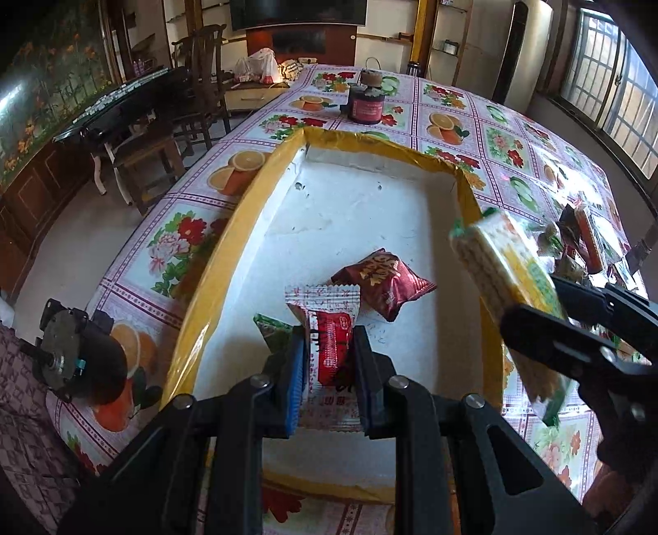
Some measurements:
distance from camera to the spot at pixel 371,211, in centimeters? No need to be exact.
It's roughly 24 cm from the lens.
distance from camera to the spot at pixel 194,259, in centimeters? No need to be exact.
It's roughly 20 cm from the lens.
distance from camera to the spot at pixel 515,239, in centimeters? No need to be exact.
It's roughly 10 cm from the lens.
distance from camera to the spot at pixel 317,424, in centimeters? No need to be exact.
It's roughly 9 cm from the lens.
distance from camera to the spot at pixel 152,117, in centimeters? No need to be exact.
It's roughly 123 cm from the lens.
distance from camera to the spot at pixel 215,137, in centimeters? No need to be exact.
It's roughly 160 cm from the lens.
